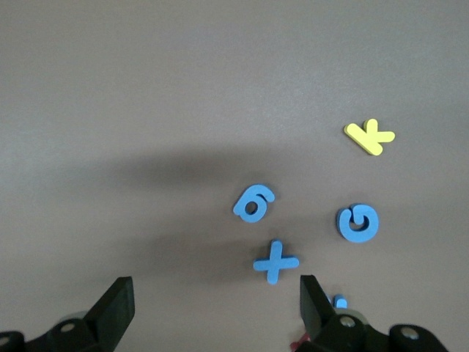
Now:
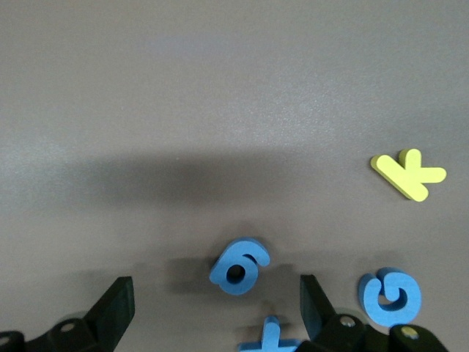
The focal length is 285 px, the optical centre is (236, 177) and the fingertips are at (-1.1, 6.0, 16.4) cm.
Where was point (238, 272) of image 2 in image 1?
[253, 207]
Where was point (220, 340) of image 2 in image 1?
[241, 257]
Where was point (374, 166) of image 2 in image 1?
[346, 132]
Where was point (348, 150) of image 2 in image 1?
[328, 121]
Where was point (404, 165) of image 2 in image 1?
[366, 130]
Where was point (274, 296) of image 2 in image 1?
[278, 225]
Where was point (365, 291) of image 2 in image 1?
[340, 218]
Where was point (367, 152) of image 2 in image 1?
[341, 122]
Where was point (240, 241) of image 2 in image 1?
[254, 185]
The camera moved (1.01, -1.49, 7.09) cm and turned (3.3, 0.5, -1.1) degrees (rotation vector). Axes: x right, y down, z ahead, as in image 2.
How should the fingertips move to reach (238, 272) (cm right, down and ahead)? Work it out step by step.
Same point in image 1: (253, 207)
Lens distortion: small
With the camera's turn undone = (253, 207) rotated by (-3.3, -0.5, 1.1) degrees = (250, 224)
Shift in y = 224 − 272 = -48 px
Pixels from centre = 224 − 177 = 47 px
Depth = (focal length × move down − pixels from centre × move ahead) ÷ shift = (285 × (-1.49) − 47 × 7.09) ÷ (-48) = (-424.65 − 333.23) ÷ (-48) = -757.88 ÷ (-48) = 15.8 cm
Right of the camera = (x − centre x) × depth ÷ focal length = (238 − 236) × 15.8 ÷ 285 = 0.1 cm
Down from the camera = (y − centre y) × depth ÷ focal length = (272 − 177) × 15.8 ÷ 285 = 5.3 cm
Offset = (right, down, depth) − fingertips = (0.1, 5.3, 15.8) − (-1.1, 6.0, 16.4) = (1.2, -0.7, -0.6) cm
If I closed now, would that point be between the fingertips? yes
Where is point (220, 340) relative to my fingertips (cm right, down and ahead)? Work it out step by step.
Same point in image 1: (241, 257)
Lens distortion: small
With the camera's turn undone = (241, 257) rotated by (-3.3, -0.5, 1.1) degrees = (237, 275)
Shift in y = 275 − 340 = -65 px
Pixels from centre = 275 − 177 = 98 px
Depth = (focal length × move down − pixels from centre × move ahead) ÷ shift = (285 × (-1.49) − 98 × 7.09) ÷ (-65) = (-424.65 − 694.82) ÷ (-65) = -1119.47 ÷ (-65) = 17.2 cm
Right of the camera ≈ -0.9 cm
Down from the camera ≈ 10.0 cm
Offset = (right, down, depth) − fingertips = (-0.9, 10.0, 17.2) − (-1.1, 6.0, 16.4) = (0.2, 4.0, 0.8) cm
If I closed now, would that point be between the fingertips? no
